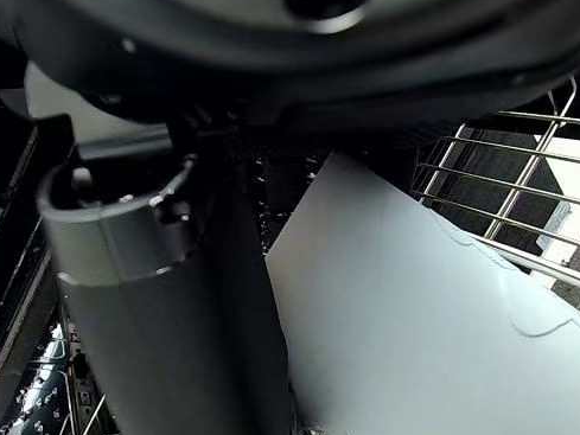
Between point x=354, y=370 and point x=489, y=104, the one closer to the camera is point x=489, y=104.
The depth of point x=85, y=313 is 2.4 inches.
Point x=61, y=62 sits 2.0 inches from the camera.
The z-distance from the camera to point x=177, y=417 is 2.7 inches.
Measured from the camera, point x=187, y=62 is 1.9 inches away.
The camera sees point x=128, y=318 at a depth of 2.3 inches.
